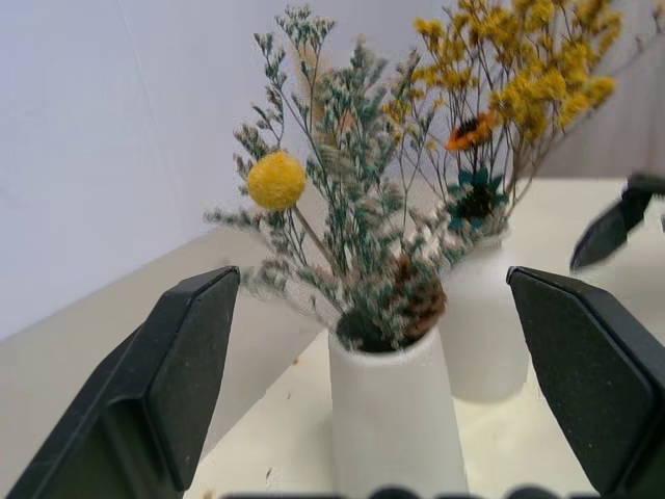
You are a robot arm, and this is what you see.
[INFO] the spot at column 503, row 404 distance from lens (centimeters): 31.4
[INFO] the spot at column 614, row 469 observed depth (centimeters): 6.7
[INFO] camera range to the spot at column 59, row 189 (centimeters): 55.4
